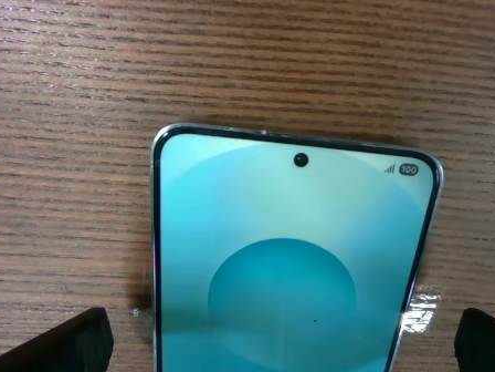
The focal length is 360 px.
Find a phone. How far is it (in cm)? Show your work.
Position in the image: (293, 215)
Edge pixels: (154, 261), (418, 261)
Size in the image = 418 - 154 = 264 px
True size ≈ 7.0 cm
Distance from the camera = focal length * true size / size in the image = 360 * 7.0 / 264 = 9.5 cm
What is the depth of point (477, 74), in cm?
9.0
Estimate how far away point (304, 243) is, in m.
0.093
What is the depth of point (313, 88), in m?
0.089
